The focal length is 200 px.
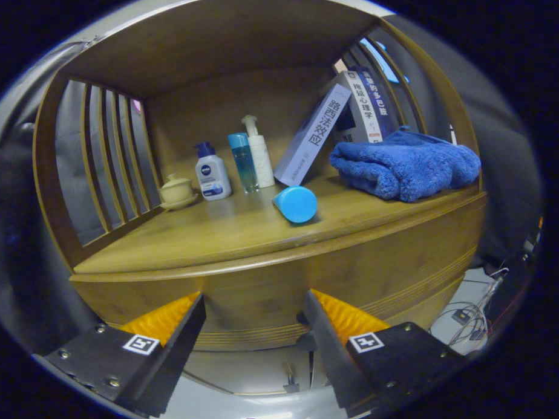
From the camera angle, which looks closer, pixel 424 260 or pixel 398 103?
pixel 424 260

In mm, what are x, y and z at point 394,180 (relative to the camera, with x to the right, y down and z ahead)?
(110, -33, 164)

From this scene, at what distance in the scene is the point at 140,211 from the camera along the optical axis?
33.1cm

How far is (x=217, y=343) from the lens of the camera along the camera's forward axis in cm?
14.3

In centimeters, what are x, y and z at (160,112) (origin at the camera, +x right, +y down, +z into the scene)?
(-31.2, -31.3, 40.4)

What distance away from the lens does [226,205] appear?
0.321m

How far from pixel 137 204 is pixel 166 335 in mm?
356

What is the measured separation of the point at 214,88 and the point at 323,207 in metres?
0.467

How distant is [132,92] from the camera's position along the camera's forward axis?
1.006ft

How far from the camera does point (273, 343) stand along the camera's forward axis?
14.7cm

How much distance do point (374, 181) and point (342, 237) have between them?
0.303 feet

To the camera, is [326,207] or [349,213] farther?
[326,207]

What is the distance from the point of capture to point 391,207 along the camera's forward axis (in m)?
0.165

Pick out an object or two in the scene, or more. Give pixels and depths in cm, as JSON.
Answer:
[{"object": "blue towel", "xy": [404, 164], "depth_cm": 15.4}, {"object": "countertop", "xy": [205, 237], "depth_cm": 18.5}, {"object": "drawer", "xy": [284, 297], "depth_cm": 14.0}]

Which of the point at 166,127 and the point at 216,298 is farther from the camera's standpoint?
the point at 166,127

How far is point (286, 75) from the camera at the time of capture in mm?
421

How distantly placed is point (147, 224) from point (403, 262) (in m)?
0.393

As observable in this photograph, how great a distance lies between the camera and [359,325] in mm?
84
